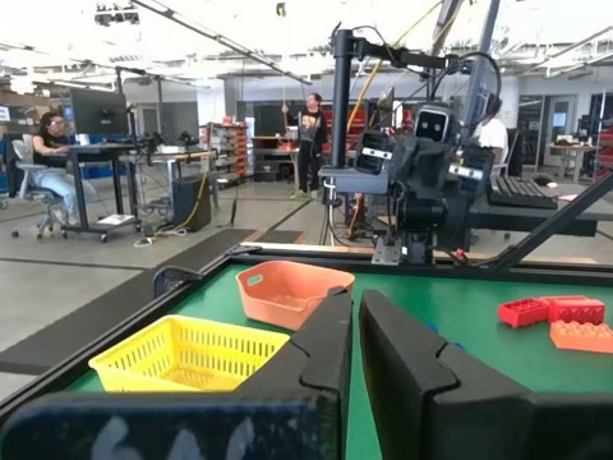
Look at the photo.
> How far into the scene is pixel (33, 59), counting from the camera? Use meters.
5.27 m.
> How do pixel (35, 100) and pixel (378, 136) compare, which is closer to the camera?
Pixel (378, 136).
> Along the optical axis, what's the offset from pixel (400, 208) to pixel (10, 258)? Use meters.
2.99 m.
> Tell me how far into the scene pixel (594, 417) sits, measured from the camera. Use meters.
0.03 m.
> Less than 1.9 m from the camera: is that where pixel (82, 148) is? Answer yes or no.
No.
